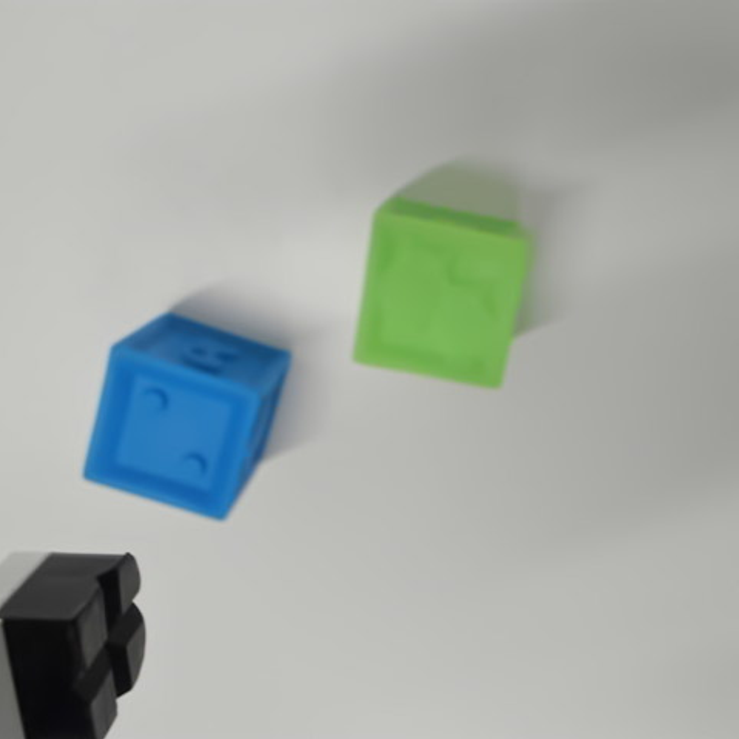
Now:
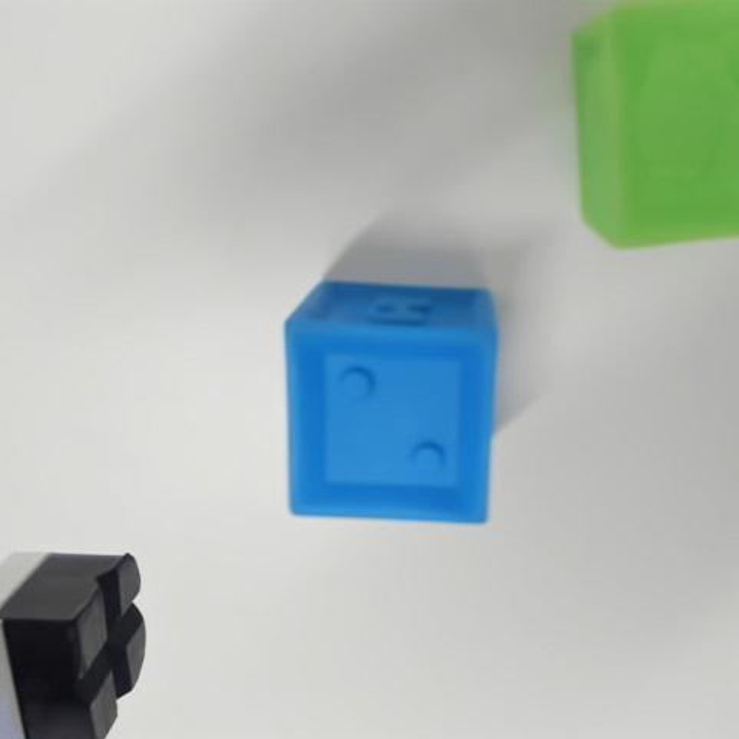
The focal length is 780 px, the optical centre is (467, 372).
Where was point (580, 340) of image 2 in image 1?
[349, 408]
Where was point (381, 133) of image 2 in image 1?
[238, 223]
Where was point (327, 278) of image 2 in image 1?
[171, 312]
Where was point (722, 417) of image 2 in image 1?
[438, 490]
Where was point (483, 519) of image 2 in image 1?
[222, 518]
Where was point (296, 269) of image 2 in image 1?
[150, 298]
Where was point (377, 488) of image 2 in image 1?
[151, 477]
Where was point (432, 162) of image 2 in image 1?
[270, 254]
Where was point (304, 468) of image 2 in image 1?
[101, 449]
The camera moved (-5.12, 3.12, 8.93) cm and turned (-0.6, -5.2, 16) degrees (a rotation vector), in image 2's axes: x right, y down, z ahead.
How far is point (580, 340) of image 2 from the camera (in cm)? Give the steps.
Match in image 1: (349, 408)
Lens distortion: small
With the camera's turn undone = (349, 408) rotated by (0.6, 5.2, -16) degrees = (433, 421)
Shift in x = 433 - 580 = -147 px
Pixels from centre = 433 - 467 = -34 px
Depth = (focal length · move right - pixels from centre · move ahead) / shift = (780 · (-5.12) - (-34) · 8.93) / (-147) = (-3993.6 - (-303.62)) / (-147) = -3689.98 / (-147) = 25.1 cm
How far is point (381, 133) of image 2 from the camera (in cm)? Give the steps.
Match in image 1: (238, 223)
Lens distortion: small
With the camera's turn undone = (238, 223) rotated by (0.6, 5.2, -16) degrees = (280, 276)
Shift in y = 276 - 133 = 143 px
Pixels from centre = 276 - 372 = -96 px
Depth = (focal length · move down - pixels from centre · move ahead) / shift = (780 · 3.12 - (-96) · 8.93) / 143 = (2433.6 - (-857.28)) / 143 = 3290.88 / 143 = 23.0 cm
